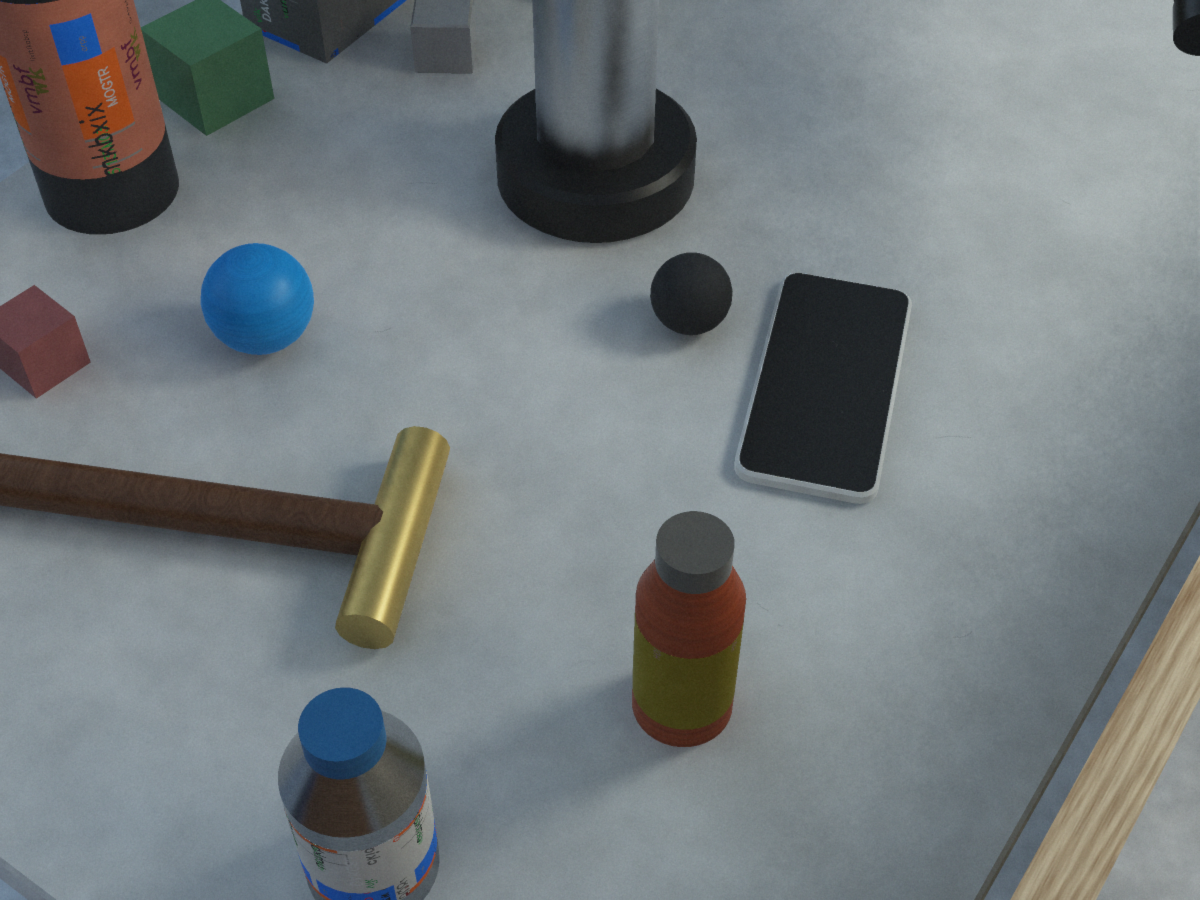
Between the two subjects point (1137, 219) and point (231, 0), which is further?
point (231, 0)

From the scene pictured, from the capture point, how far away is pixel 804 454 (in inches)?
30.86

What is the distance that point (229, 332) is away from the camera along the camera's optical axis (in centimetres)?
80.4

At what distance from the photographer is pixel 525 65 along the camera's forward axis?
3.266 ft

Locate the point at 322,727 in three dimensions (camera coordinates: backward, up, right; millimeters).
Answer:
(-569, -98, -98)

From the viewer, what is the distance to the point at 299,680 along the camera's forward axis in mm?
710

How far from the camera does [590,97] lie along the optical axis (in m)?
0.840

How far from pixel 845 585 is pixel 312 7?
1.605 ft

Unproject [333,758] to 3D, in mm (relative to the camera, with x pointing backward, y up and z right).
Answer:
(-562, -108, -93)

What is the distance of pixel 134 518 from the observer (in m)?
0.750

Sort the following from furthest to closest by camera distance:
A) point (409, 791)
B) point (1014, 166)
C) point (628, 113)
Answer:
point (1014, 166) > point (628, 113) > point (409, 791)

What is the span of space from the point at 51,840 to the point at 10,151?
1917mm

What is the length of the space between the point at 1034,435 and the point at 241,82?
0.498 metres

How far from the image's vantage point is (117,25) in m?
0.815

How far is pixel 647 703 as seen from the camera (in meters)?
0.675

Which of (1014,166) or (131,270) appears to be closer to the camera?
(131,270)

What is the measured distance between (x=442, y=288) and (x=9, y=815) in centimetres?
35.1
